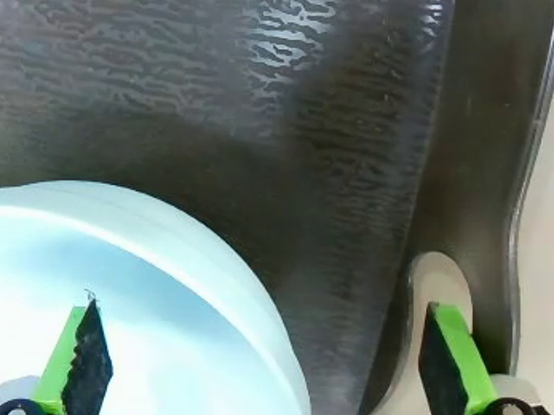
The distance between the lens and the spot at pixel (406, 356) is 167 mm.
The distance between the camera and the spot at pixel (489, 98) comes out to 122 mm.
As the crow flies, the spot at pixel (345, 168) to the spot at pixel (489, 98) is 41 mm.
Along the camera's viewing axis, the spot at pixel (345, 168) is 147 mm out.
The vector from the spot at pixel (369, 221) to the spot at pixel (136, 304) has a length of 71 mm.
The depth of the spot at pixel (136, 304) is 164 mm.
